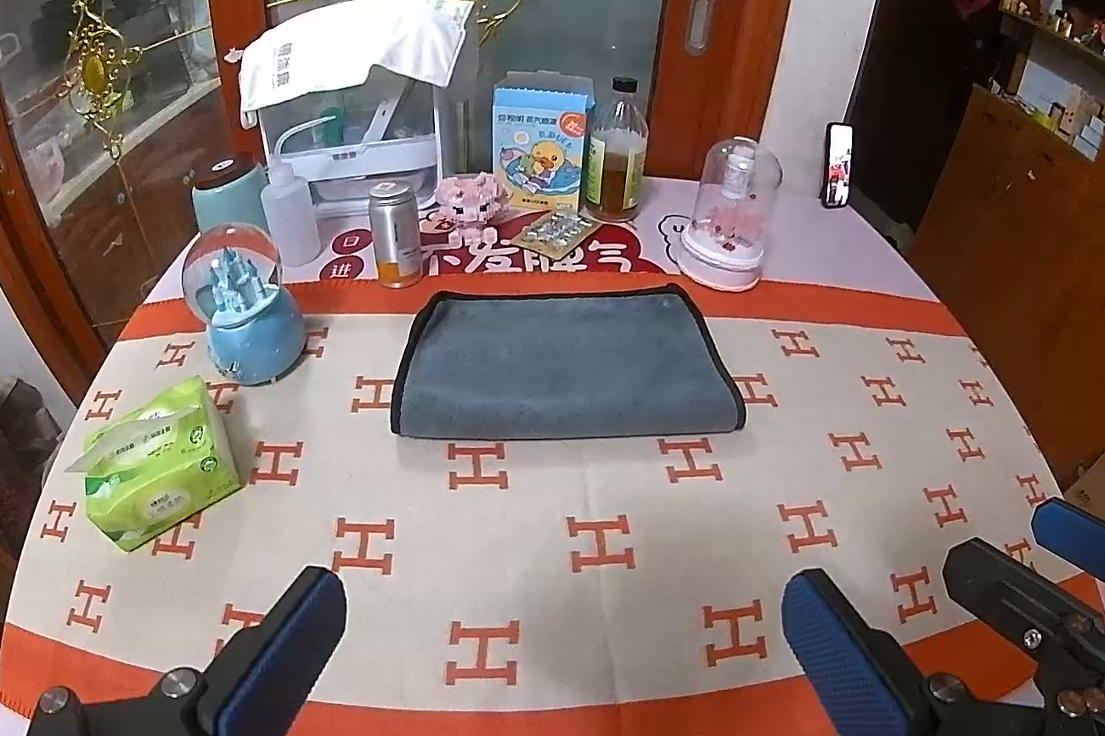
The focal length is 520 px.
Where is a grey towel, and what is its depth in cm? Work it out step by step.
Pixel: (540, 365)
Opposite edges: (399, 369), (721, 358)
Size in pixels = √((721 − 399)² + (369 − 358)²) = 322 px
True size ≈ 29.6 cm
Depth = focal length × true size ÷ size in pixels = 520 × 29.6 ÷ 322 = 47.8 cm
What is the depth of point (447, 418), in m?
0.410
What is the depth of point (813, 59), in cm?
62.1
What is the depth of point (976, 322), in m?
1.607
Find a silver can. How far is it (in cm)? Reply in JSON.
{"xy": [393, 216], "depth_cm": 48.9}
